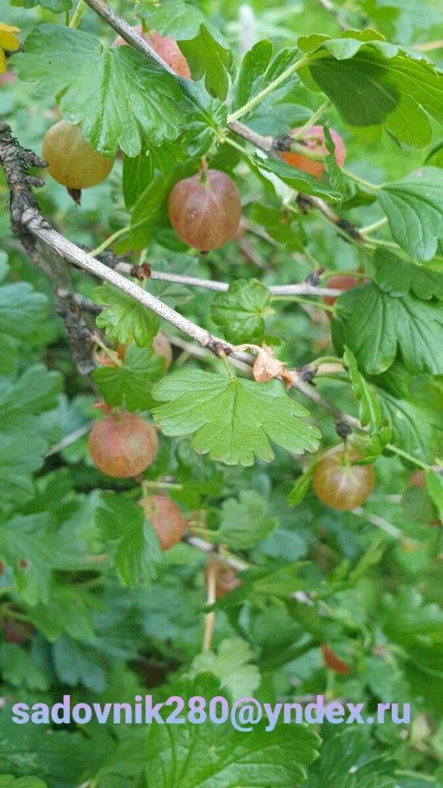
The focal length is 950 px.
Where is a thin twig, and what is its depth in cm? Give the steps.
Location: (210, 603)
Endpoints: (207, 650), (211, 555)
Size in the image = √((211 − 207)² + (650 − 555)²) = 95 px
True size ≈ 3.2 cm
Depth = focal length × true size ÷ size in the image = 950 × 3.2 ÷ 95 = 32.0 cm
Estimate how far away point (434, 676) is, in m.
0.325
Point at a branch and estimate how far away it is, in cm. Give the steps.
Location: (207, 283)
Endpoints: (83, 247), (339, 295)
Size in the image = √((339 − 83)² + (295 − 247)²) = 260 px
True size ≈ 7.2 cm
Depth = focal length × true size ÷ size in the image = 950 × 7.2 ÷ 260 = 26.3 cm
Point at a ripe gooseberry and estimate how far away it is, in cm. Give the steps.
Location: (205, 209)
Endpoints: (201, 251), (209, 169)
Size in the image = √((209 − 201)² + (251 − 169)²) = 82 px
True size ≈ 2.1 cm
Depth = focal length × true size ÷ size in the image = 950 × 2.1 ÷ 82 = 24.3 cm
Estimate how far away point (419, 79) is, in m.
0.213
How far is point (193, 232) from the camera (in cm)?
24.1
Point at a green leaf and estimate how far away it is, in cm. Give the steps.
Location: (102, 89)
Endpoints: (27, 43), (178, 133)
Size in the image = √((178 − 27)² + (133 − 43)²) = 176 px
True size ≈ 3.9 cm
Depth = focal length × true size ÷ size in the image = 950 × 3.9 ÷ 176 = 21.1 cm
